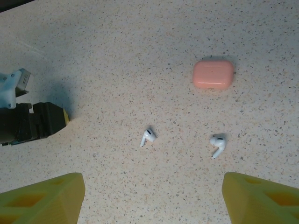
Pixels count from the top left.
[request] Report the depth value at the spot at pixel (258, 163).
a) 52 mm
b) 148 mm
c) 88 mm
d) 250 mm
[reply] d
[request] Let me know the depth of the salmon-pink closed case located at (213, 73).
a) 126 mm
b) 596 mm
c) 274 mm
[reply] c
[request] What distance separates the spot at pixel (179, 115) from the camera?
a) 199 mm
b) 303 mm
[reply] b
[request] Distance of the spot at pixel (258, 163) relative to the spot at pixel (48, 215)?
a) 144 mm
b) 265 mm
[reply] b
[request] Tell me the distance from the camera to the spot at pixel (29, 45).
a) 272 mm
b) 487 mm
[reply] b
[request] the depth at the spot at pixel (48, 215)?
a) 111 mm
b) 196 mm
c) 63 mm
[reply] c
